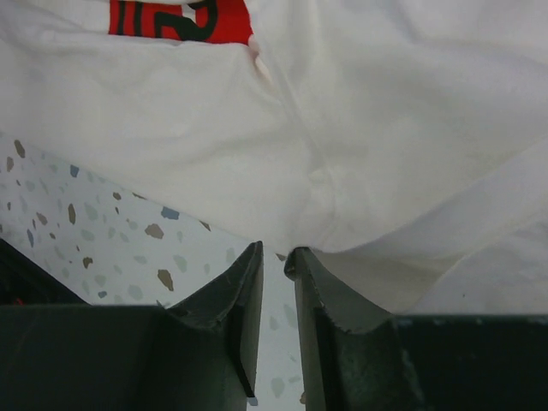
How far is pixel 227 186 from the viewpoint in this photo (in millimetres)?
196

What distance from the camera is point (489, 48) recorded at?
0.395 feet

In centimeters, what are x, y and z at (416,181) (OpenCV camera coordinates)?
(6.0, -1.3, 14.9)

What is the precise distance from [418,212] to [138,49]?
18.6 centimetres

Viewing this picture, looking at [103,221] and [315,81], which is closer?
[315,81]

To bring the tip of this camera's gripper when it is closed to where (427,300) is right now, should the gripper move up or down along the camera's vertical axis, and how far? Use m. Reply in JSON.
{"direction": "down", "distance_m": 0.026}

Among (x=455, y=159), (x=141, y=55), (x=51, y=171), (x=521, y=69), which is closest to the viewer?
(x=521, y=69)

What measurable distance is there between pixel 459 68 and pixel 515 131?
32mm

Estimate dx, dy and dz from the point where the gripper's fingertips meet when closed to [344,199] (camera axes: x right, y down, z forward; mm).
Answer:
(33, -23, 17)

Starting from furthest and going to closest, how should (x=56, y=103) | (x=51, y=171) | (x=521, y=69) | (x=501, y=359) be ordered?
(x=51, y=171) > (x=56, y=103) > (x=521, y=69) > (x=501, y=359)

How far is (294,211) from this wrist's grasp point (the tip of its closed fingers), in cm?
3.6

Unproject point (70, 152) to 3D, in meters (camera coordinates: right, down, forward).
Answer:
(-0.184, -0.051, 0.291)

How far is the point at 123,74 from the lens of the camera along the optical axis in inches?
8.70

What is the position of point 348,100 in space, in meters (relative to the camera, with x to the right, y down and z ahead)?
(0.030, -0.048, 0.147)

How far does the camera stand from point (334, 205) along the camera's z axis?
16.9 centimetres

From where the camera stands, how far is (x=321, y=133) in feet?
0.52

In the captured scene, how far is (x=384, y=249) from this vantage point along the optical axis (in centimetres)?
16.6

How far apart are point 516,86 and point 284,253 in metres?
0.13

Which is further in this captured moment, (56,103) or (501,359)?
(56,103)

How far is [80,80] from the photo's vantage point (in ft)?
0.86

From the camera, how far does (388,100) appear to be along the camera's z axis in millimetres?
140

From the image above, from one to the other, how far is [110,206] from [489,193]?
10.53 inches

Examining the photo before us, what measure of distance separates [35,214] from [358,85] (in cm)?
36.5

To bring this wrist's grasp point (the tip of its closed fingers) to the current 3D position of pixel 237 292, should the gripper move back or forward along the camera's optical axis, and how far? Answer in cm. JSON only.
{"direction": "back", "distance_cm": 6.1}

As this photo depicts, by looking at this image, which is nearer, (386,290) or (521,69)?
(521,69)

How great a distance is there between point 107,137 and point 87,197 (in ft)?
0.22

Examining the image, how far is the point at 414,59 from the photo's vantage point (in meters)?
0.12
